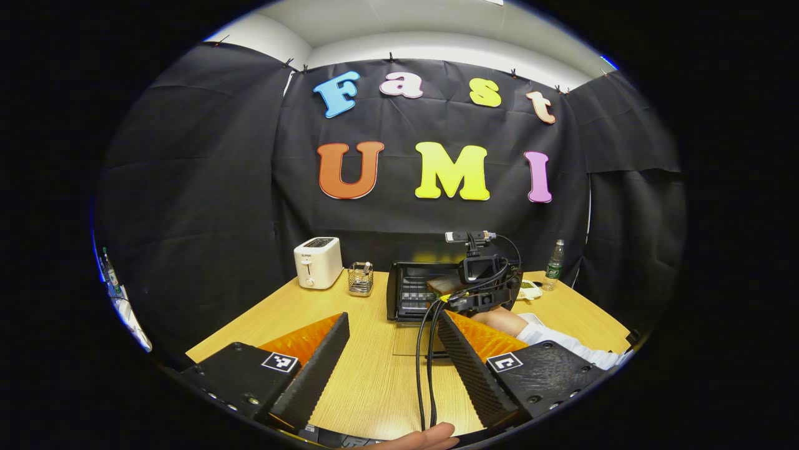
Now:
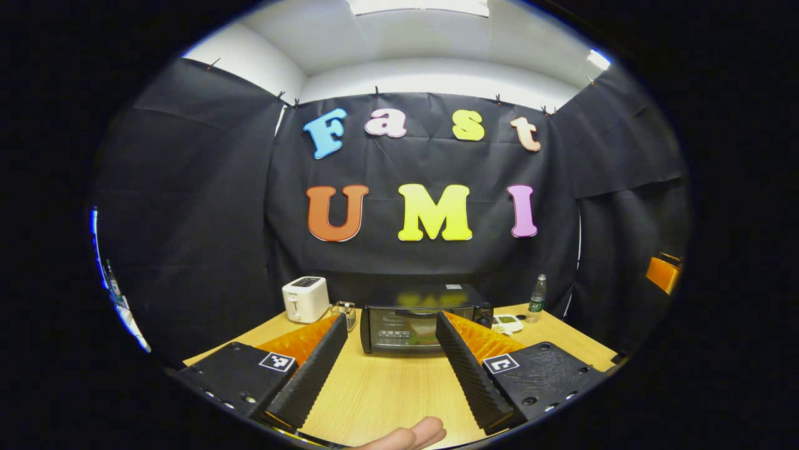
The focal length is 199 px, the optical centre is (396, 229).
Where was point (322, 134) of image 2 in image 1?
[334, 95]
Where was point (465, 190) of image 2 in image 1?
[483, 151]
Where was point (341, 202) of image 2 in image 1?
[354, 159]
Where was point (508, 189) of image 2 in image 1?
[525, 154]
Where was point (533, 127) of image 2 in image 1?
[548, 102]
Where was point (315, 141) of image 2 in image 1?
[326, 101]
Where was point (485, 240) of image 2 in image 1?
[503, 202]
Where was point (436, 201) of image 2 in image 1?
[453, 160]
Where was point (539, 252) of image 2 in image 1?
[552, 220]
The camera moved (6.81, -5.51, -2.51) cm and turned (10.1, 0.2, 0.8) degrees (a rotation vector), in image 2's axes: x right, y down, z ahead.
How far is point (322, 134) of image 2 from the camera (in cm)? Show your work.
In image 1: (334, 95)
Lens distortion: too large to triangulate
Estimated depth ≈ 93.7 cm
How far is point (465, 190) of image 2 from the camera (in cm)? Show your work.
In image 1: (483, 151)
Lens distortion: too large to triangulate
Estimated depth ≈ 85.4 cm
